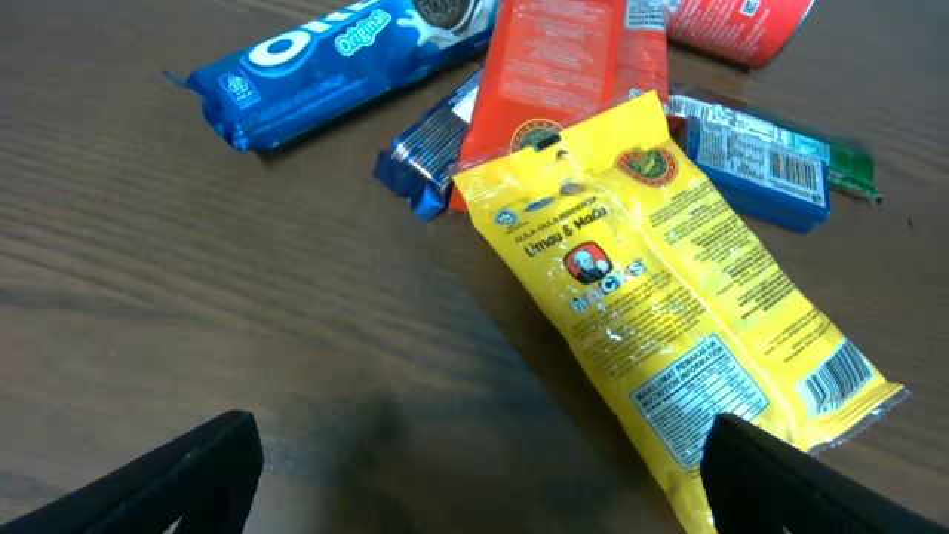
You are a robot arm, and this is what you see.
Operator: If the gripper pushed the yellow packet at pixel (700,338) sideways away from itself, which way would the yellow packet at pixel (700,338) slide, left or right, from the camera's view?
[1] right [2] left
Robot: 1
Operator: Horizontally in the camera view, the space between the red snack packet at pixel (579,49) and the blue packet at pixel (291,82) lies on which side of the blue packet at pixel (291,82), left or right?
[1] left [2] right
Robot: 2
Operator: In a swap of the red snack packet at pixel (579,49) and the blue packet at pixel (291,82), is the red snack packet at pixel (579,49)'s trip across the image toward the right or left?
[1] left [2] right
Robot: 1
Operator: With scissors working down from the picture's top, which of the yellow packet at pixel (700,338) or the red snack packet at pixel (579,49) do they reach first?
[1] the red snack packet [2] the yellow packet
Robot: 1
